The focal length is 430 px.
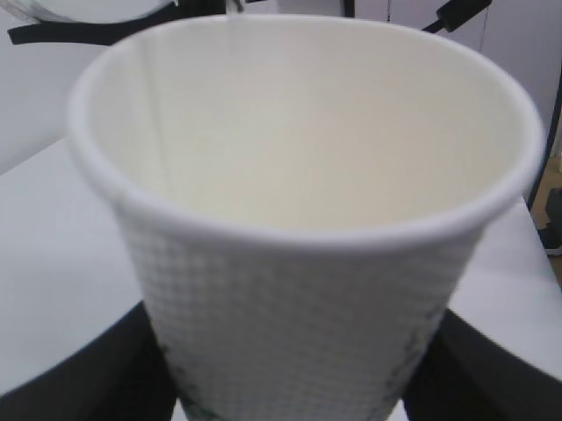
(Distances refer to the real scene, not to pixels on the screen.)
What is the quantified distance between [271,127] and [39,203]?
1.387 feet

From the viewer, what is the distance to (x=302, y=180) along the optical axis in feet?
0.417

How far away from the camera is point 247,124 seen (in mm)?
117

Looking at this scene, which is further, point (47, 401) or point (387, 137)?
point (387, 137)

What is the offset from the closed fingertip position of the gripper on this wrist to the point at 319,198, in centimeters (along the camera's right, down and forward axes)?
(0.9, -3.1, 0.8)

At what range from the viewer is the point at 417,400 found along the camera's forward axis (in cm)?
9.8

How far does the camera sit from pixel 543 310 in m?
0.308

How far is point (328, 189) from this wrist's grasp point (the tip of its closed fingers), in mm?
36

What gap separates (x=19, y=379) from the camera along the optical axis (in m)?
0.274

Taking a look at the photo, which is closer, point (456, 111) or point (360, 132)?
point (456, 111)

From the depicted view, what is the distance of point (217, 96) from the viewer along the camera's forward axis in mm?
109

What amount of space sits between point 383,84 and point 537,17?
1547 mm

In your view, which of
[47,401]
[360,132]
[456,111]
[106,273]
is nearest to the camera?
[47,401]

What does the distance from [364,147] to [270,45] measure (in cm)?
3.6

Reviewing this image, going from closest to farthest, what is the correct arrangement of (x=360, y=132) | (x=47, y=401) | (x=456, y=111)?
(x=47, y=401) < (x=456, y=111) < (x=360, y=132)

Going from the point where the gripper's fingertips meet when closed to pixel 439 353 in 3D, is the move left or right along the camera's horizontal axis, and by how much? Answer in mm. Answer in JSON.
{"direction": "right", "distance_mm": 29}

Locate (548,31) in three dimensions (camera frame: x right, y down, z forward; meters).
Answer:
(0.823, -0.509, 1.339)

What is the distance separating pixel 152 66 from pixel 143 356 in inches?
2.38

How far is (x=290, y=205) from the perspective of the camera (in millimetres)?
131

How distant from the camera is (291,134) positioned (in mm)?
121

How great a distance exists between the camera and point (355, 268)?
0.183ft

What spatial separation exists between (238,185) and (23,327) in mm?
271

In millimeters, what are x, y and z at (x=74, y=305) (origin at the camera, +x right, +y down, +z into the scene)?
(-156, 83, 328)

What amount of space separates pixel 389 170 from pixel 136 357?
7.4cm

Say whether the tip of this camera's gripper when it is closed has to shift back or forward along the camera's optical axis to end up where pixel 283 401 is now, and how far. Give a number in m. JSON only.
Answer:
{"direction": "back", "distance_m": 0.042}

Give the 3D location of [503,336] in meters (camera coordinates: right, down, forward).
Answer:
(0.148, 0.094, 0.291)

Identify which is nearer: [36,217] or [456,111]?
[456,111]
